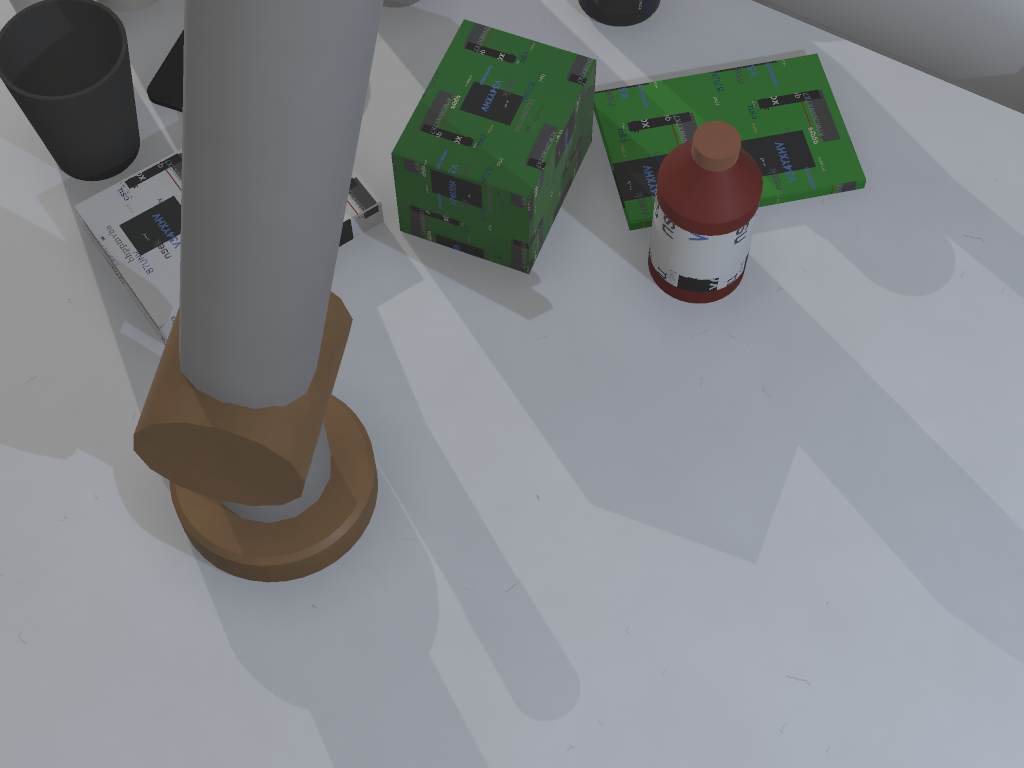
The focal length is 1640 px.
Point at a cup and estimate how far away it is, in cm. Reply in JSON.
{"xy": [70, 64], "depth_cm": 117.3}
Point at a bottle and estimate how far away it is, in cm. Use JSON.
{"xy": [704, 215], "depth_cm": 104.7}
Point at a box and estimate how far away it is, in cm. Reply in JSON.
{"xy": [494, 145], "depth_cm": 108.6}
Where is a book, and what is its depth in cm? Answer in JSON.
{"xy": [749, 98], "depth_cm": 120.8}
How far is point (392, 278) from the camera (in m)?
1.146
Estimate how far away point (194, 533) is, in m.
1.017
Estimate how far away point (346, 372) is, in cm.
111.0
